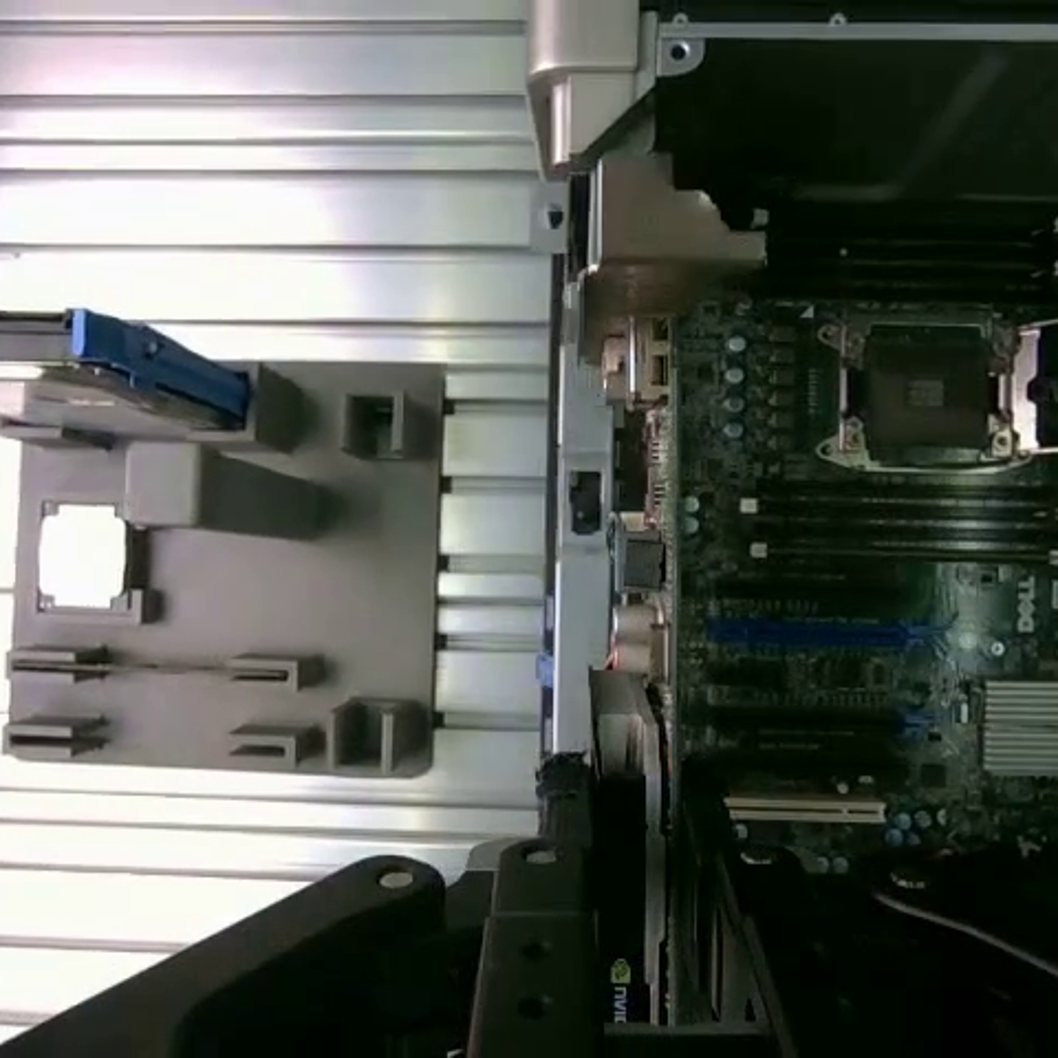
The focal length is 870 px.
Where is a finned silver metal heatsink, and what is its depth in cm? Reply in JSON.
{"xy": [1032, 732], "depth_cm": 40.5}
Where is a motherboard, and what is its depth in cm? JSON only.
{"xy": [953, 605], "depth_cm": 41.2}
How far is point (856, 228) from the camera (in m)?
0.419
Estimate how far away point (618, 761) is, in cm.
14.8
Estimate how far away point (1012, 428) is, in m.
0.408
